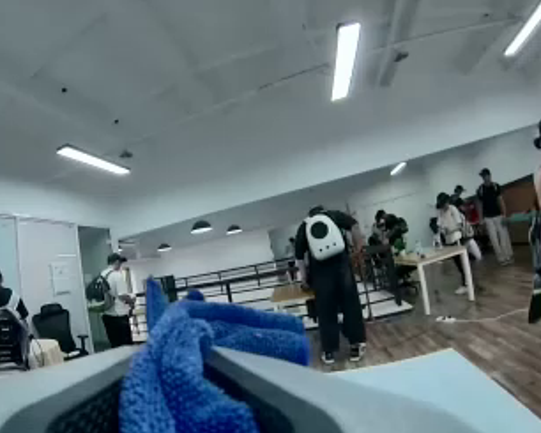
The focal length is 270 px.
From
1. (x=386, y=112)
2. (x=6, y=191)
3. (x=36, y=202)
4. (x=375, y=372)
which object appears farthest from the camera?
(x=386, y=112)

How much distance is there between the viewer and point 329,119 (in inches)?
171.36

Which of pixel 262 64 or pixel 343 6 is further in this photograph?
pixel 262 64

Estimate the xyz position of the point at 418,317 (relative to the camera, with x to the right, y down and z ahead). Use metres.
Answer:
(2.051, 1.316, 3.548)

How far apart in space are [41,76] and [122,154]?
1390 mm

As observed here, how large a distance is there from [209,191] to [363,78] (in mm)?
3114

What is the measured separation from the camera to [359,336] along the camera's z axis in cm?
285.8

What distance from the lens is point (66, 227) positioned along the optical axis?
3.247 meters

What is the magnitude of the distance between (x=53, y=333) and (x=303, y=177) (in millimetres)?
4227

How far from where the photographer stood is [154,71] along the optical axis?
2818 millimetres

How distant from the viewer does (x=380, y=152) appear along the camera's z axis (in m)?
4.234

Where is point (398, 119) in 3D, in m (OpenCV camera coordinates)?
(2.103, -1.501, 4.238)

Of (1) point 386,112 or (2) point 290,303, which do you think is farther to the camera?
(1) point 386,112

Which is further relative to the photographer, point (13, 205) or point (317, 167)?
point (317, 167)

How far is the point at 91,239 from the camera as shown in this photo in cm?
400.9

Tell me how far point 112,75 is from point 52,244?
2.541 m

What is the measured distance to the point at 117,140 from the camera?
11.902 feet

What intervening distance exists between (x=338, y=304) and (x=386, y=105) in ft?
10.554

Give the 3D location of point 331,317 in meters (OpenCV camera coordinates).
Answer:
(0.689, 1.068, 2.902)

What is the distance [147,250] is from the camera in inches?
208.43

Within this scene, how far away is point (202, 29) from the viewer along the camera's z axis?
2492 mm

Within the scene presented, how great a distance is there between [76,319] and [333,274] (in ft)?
11.569

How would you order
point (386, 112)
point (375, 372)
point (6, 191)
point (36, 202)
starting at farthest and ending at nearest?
point (386, 112) → point (36, 202) → point (6, 191) → point (375, 372)
